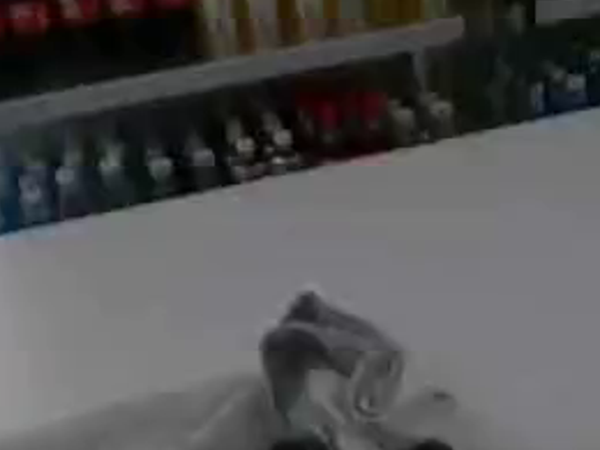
Please tell me the depth of point (17,423) as seen from the camera.
A: 101 millimeters
B: 56 millimeters
C: 180 millimeters
D: 323 millimeters
-> D
Checking: how far is point (594,441) from point (17,423)?
A: 128 millimeters
B: 233 millimeters
C: 424 millimeters
-> B
Find the real distance, not the image one, between point (435,238) and point (388,17).
A: 488 millimeters
B: 949 millimeters
-> B
How far is point (506,298) from point (444,305)?
A: 30 millimeters
B: 7 millimeters
C: 61 millimeters
D: 15 millimeters
-> A
Which is closer to where the photo was taken from, point (594,441) or point (435,238)?
A: point (435,238)
B: point (594,441)
-> B
Please determine whether point (506,298) is closer to the camera than point (578,146).
A: No
B: Yes
-> B
Range to point (444,305)?
A: 791 millimeters
B: 535 millimeters
C: 361 millimeters
-> C
